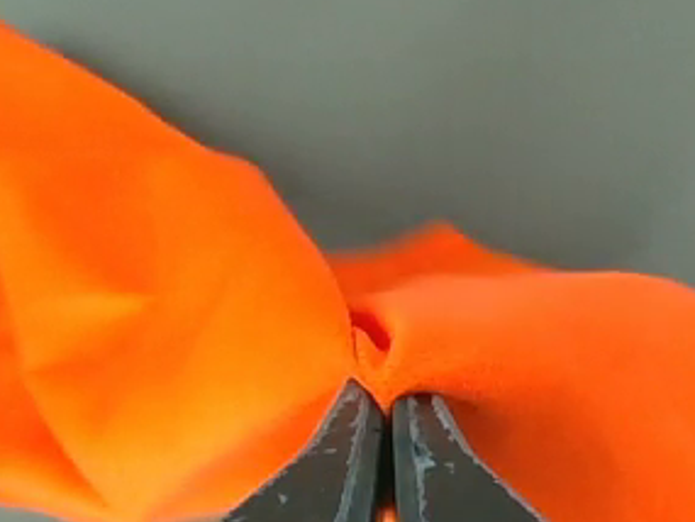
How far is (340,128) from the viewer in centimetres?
51.6

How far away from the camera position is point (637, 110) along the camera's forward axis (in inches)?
18.91

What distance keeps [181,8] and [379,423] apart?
477 mm

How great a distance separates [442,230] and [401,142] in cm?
5.6

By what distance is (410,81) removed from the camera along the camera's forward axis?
513 mm

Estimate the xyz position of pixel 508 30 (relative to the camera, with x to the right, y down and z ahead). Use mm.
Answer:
(87, -124, 508)

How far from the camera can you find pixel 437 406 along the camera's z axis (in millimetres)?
127

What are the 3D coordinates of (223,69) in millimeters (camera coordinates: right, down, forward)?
(-69, -107, 541)

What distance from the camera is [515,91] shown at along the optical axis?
498 millimetres

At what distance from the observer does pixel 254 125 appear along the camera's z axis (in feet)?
1.733

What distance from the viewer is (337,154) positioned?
0.513m

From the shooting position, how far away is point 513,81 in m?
0.500

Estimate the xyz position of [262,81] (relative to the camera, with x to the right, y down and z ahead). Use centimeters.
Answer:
(-4.6, -9.9, 53.3)

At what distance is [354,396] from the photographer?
0.432 ft

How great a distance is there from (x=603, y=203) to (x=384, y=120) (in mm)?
124

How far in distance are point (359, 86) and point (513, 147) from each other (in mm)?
91
